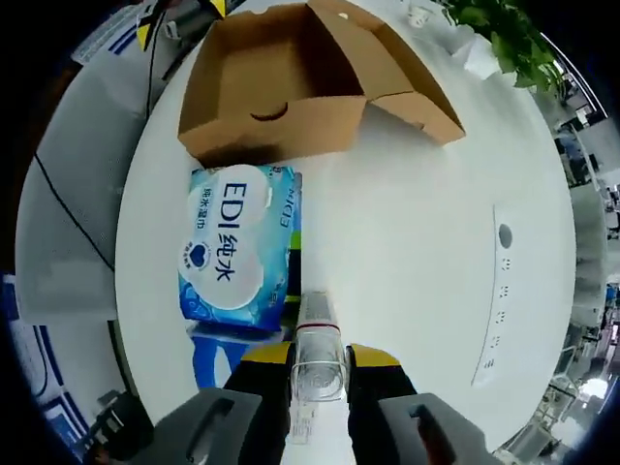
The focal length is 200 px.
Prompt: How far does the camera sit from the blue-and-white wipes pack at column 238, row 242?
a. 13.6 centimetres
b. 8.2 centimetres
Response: a.

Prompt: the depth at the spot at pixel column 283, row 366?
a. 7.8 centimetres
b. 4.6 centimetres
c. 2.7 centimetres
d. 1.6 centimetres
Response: a.

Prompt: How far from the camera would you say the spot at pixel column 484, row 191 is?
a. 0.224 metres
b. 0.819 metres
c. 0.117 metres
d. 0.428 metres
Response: a.

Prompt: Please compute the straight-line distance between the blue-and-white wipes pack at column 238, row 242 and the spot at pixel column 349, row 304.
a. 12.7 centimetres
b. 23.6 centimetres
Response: a.

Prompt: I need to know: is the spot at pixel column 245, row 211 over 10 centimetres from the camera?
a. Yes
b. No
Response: a.

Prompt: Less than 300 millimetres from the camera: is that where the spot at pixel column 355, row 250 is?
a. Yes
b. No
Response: a.

